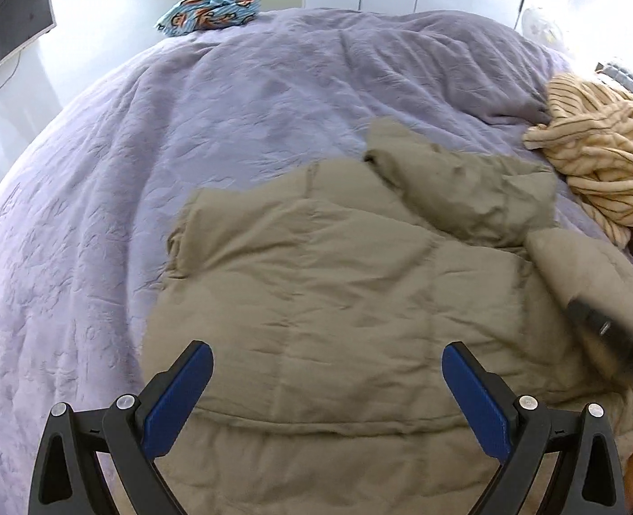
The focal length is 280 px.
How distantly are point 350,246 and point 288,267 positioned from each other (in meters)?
0.046

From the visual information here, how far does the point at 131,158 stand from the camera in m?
0.270

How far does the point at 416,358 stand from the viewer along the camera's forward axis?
6.26 inches

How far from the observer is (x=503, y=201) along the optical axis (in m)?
0.229

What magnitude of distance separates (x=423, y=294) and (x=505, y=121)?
51.3 cm

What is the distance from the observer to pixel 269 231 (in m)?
0.192

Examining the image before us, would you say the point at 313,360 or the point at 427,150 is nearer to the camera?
the point at 313,360

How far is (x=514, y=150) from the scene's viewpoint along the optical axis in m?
0.382

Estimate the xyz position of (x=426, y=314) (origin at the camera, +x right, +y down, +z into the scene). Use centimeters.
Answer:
(7.4, 3.9, 17.5)

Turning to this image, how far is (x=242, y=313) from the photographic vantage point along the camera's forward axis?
16.4 centimetres

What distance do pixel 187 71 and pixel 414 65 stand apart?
1.452 ft

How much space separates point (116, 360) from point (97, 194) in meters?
0.191

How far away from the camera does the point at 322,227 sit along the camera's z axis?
201 mm

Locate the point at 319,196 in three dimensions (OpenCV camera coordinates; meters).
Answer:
(0.002, -0.050, 0.226)

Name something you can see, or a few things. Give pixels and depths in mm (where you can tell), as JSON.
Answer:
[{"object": "cream striped garment", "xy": [610, 172]}, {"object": "lilac bedspread", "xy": [153, 145], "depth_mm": 305}, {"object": "blue patterned cloth", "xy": [212, 6]}, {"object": "khaki puffer jacket", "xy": [324, 298], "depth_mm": 176}, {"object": "dark monitor", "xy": [5, 34]}, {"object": "sleeve", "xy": [592, 271]}]

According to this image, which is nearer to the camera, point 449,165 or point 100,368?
point 100,368

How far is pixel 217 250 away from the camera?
0.186 metres
